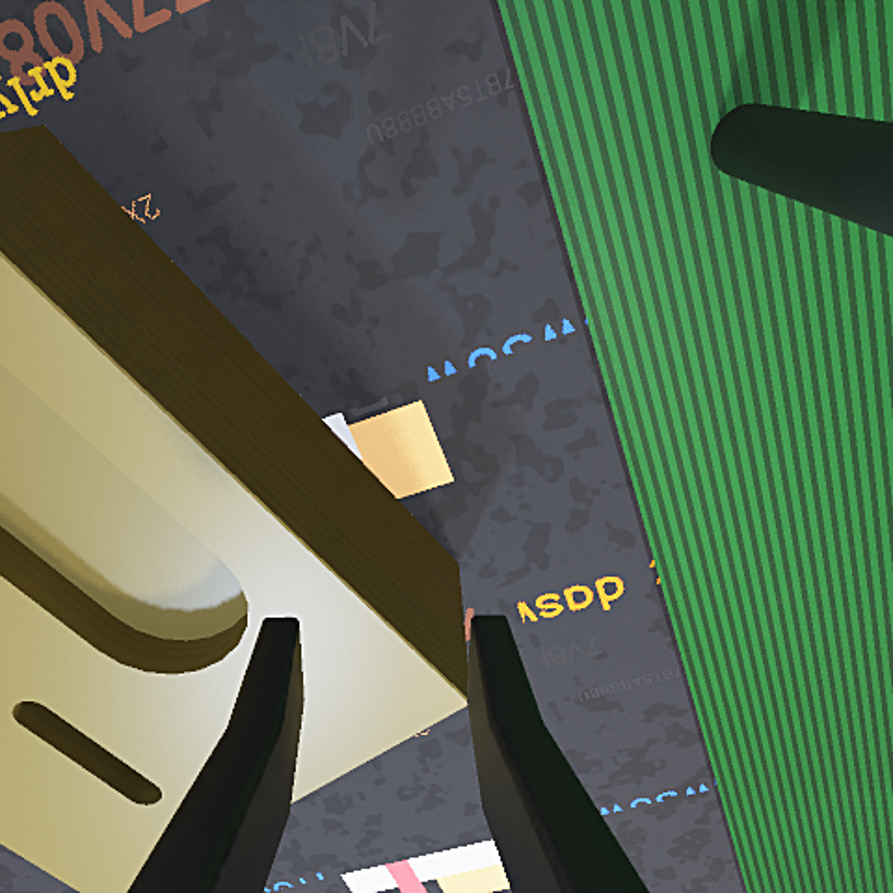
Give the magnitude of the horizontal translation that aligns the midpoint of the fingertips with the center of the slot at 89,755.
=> 10.3cm
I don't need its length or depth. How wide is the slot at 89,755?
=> 1.1cm
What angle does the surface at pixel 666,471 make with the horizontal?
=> 0°
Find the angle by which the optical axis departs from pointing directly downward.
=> 28°
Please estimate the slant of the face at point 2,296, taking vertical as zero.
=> 90°
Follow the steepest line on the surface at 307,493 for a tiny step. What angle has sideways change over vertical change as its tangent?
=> 0°
